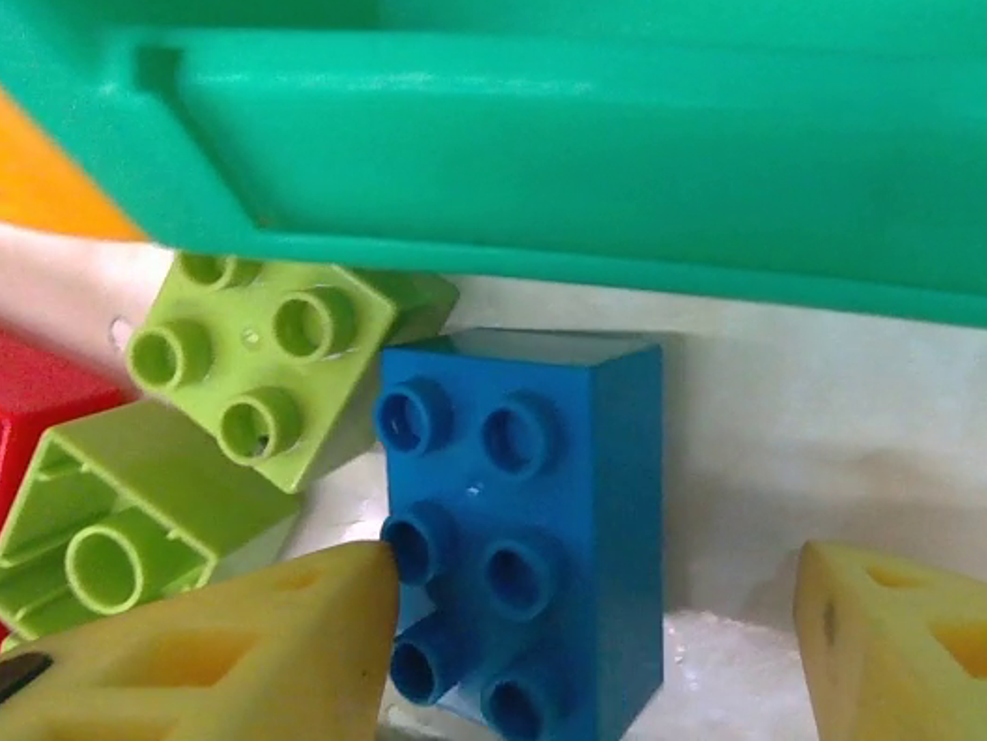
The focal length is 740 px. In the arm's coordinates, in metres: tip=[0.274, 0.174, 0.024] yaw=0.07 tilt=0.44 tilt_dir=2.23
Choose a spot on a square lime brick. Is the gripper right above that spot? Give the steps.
Square lime brick: pixel (262, 348)
Where the gripper would land: (597, 577)
Offset right in the picture ≈ -0.044 m
Offset up in the picture ≈ 0.029 m
Picture right, in the arm's axes = (cos(yaw), sin(yaw)) = (cos(0.07), sin(0.07)) = (0.998, 0.070)
Picture up, in the arm's axes = (-sin(yaw), cos(yaw)) = (-0.070, 0.998)
Move = offset right × picture right + offset up × picture up = -0.044 × (0.998, 0.070) + 0.029 × (-0.070, 0.998) = (-0.046, 0.026) m
Target = tip + move = (0.274, 0.174) + (-0.046, 0.026) = (0.228, 0.200) m
Length of the move = √((-0.046)² + 0.026²) = 0.053 m
Lined up (within 0.02 m)? 0.053 ≥ 0.02, so no
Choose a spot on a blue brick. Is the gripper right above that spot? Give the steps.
Blue brick: pixel (520, 436)
Where the gripper would land: (597, 577)
Offset right in the picture ≈ -0.008 m
Offset up in the picture ≈ 0.020 m
Picture right, in the arm's axes = (cos(yaw), sin(yaw)) = (cos(0.07), sin(0.07)) = (0.998, 0.070)
Picture up, in the arm's axes = (-sin(yaw), cos(yaw)) = (-0.070, 0.998)
Move = offset right × picture right + offset up × picture up = -0.008 × (0.998, 0.070) + 0.020 × (-0.070, 0.998) = (-0.009, 0.019) m
Target = tip + move = (0.274, 0.174) + (-0.009, 0.019) = (0.265, 0.193) m
Length of the move = √((-0.009)² + 0.019²) = 0.021 m
Lined up (within 0.02 m)? 0.021 ≥ 0.02, so no
